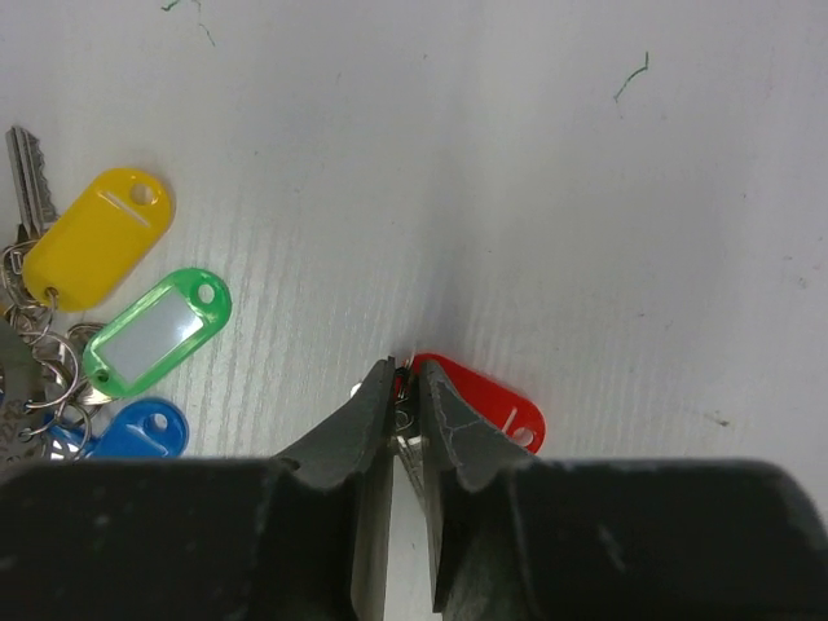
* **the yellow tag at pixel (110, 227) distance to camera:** 14 cm
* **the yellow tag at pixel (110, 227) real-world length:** 5 cm
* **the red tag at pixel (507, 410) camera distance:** 15 cm
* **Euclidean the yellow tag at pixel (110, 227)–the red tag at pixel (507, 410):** 13 cm
